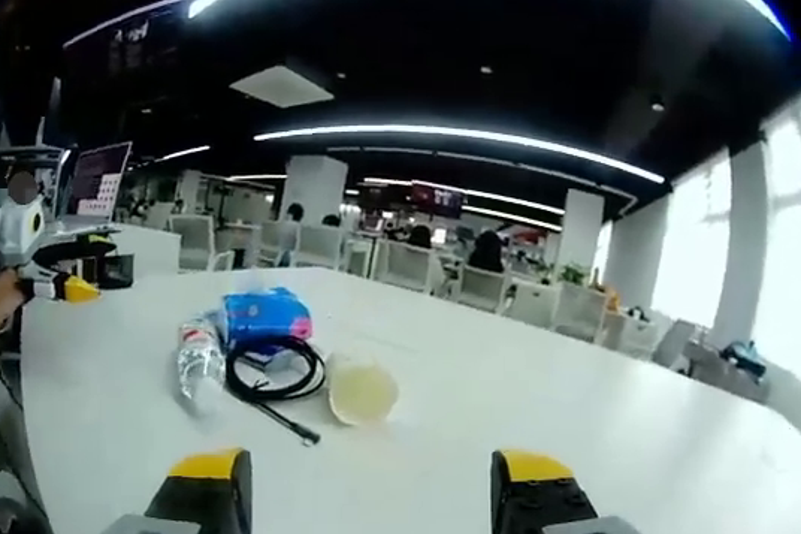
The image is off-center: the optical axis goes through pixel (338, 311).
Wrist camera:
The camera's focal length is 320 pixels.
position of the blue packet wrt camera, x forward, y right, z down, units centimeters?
(45.8, -14.2, 0.4)
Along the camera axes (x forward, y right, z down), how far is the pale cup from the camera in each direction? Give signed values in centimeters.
(32.8, 0.2, 8.3)
